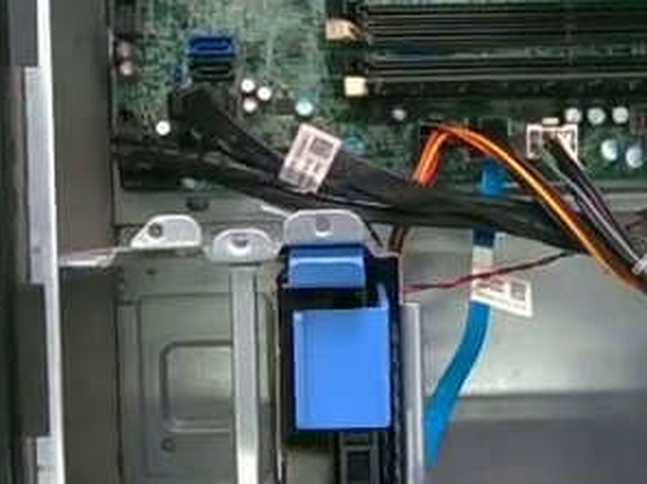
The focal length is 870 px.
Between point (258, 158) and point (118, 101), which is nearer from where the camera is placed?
point (258, 158)

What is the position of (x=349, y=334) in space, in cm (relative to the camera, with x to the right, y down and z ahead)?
(0.6, 2.0, 19.0)

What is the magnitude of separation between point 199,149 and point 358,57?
7.4 centimetres

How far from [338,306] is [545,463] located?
196 millimetres

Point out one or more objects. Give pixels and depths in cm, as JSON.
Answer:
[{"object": "disk", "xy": [338, 365], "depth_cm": 19.0}]

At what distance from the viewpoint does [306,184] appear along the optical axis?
10.44 inches

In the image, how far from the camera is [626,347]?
352 mm

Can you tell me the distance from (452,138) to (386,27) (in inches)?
2.13

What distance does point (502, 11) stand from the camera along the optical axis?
32.5cm

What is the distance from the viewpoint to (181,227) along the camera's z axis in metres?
0.188

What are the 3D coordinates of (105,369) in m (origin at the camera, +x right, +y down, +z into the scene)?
(-0.080, 0.047, 0.320)

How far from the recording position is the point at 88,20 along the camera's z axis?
0.292 meters

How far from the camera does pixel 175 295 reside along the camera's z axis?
1.130 feet

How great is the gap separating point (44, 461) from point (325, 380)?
61 millimetres

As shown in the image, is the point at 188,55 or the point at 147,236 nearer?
the point at 147,236

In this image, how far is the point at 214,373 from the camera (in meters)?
0.345

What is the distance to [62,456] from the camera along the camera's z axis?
7.14 inches

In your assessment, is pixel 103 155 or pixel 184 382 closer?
pixel 103 155
